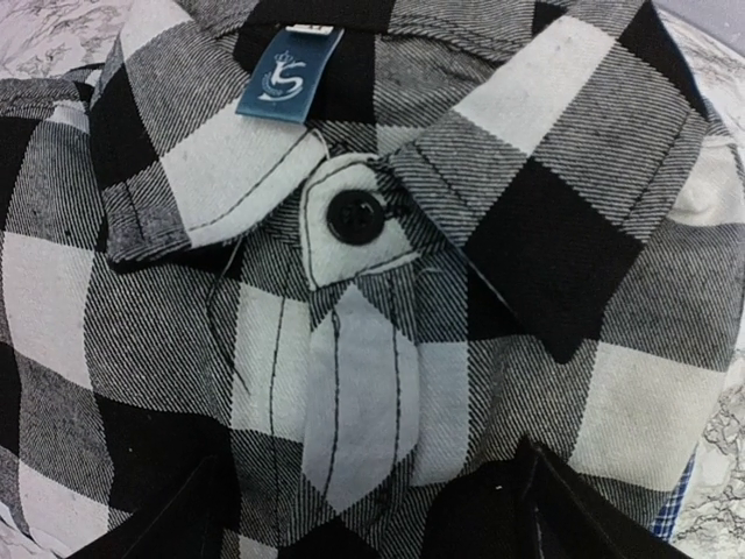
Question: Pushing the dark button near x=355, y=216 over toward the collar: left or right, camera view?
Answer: right

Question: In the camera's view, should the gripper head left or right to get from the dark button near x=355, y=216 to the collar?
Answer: right

